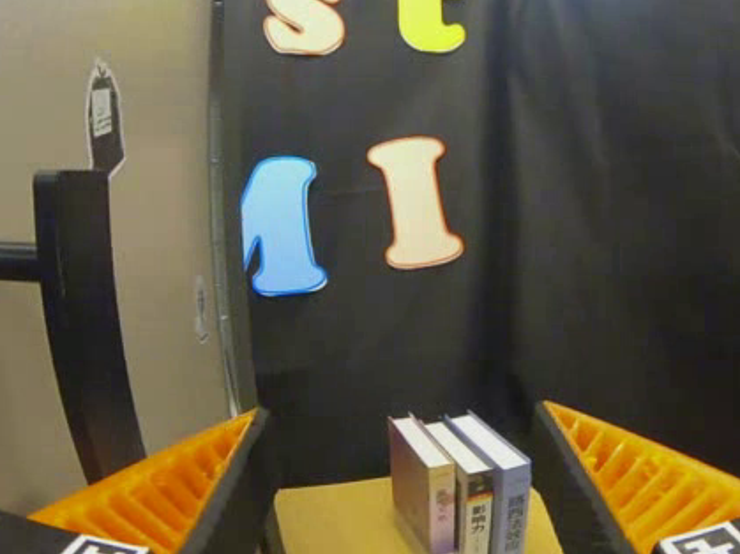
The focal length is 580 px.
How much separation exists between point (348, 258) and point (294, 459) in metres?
0.497

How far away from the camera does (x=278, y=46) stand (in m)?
1.126

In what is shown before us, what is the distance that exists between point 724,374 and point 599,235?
1.305 ft

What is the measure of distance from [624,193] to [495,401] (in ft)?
1.883

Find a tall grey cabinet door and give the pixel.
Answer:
(23, 96)

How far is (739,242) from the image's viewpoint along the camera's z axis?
76.8cm

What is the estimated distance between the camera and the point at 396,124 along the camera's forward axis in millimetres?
1179

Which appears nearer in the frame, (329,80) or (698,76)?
(698,76)

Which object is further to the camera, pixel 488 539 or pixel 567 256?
pixel 567 256

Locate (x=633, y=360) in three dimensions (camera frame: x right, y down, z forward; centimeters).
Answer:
(47.4, 19.5, 98.3)

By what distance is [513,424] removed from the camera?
121.9 centimetres

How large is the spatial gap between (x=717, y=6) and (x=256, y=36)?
3.014 feet

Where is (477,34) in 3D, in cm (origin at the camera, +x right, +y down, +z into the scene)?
(24.9, -63.9, 121.2)

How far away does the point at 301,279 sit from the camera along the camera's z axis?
1.146 metres

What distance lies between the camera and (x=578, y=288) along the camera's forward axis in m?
1.094

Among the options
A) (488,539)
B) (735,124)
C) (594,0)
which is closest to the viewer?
(488,539)

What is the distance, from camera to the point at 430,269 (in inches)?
46.78

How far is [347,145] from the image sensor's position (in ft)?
3.813
